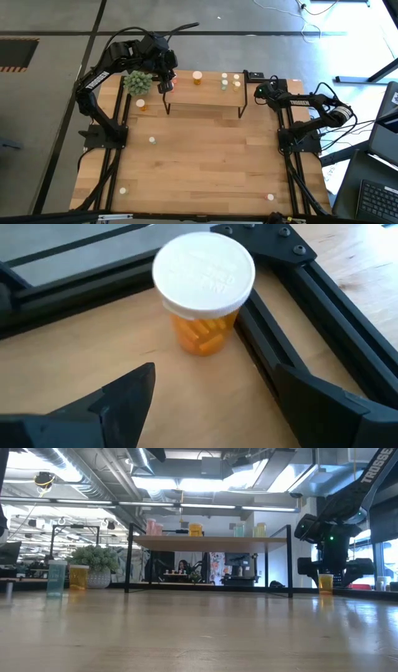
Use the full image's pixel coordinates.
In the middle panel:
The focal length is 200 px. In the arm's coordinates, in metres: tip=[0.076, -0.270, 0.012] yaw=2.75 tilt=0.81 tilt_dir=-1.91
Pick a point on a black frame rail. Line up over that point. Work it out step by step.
Black frame rail: at (317, 317)
Where the gripper would land: (215, 380)
Gap right in the image: about 0.075 m
Gap up in the image: about 0.043 m
Image right, in the arm's axes = (cos(yaw), sin(yaw)) = (cos(2.75), sin(2.75)) = (-0.924, 0.382)
Image up, in the arm's axes = (-sin(yaw), cos(yaw)) = (-0.382, -0.924)
Move = gap right * image right + gap up * image up = 0.075 * (-0.924, 0.382) + 0.043 * (-0.382, -0.924) = (-0.086, -0.011) m
Target = tip + move = (0.076, -0.270) + (-0.086, -0.011) = (-0.010, -0.281) m
Length of the move = sqrt((-0.086)^2 + (-0.011)^2) = 0.087 m
Lined up before the move (within 0.02 m)? 0.087 >= 0.02, so no
